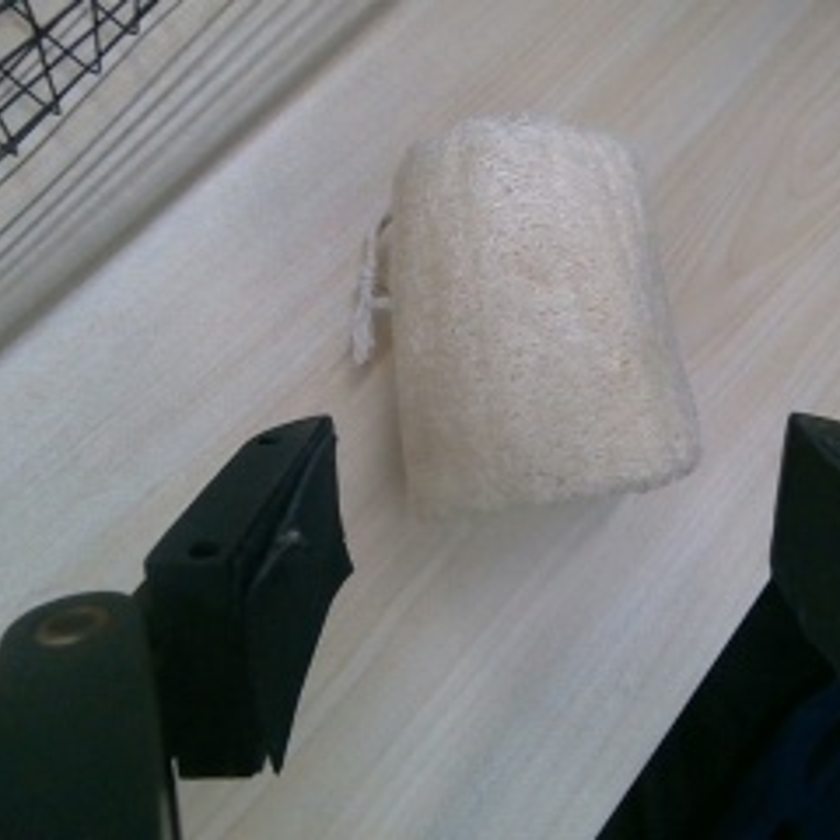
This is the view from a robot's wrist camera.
How wide must the gripper open to fit around the cream fuzzy roll at (544, 397)?
around 2.2 in

Give the depth of the cream fuzzy roll at (544, 397) relative to the camera.
around 5.6 in

